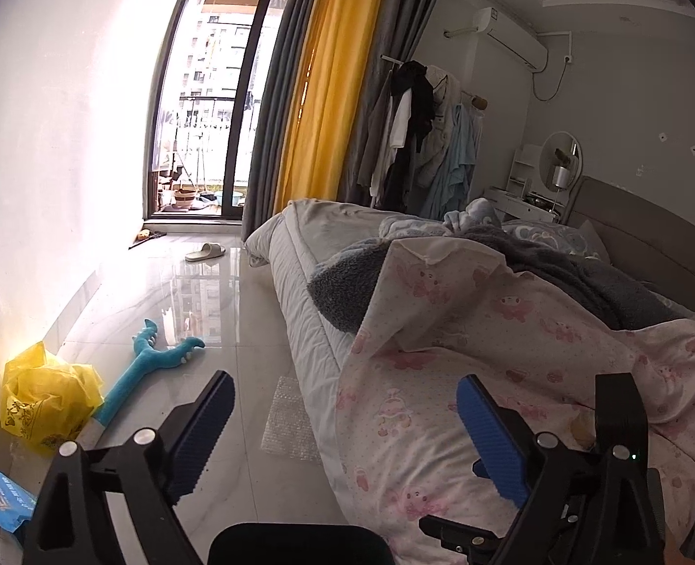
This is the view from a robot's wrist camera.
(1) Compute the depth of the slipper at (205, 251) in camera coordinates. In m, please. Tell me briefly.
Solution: Close to 1.58 m.
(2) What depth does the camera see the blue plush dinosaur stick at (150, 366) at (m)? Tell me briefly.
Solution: About 0.75 m from the camera.
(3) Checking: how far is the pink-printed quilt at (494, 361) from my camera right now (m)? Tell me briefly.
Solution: Estimated at 0.38 m.
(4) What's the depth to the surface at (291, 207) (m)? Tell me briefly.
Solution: Somewhere near 1.10 m.
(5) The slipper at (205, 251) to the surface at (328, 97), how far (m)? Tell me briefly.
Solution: My estimate is 1.20 m.
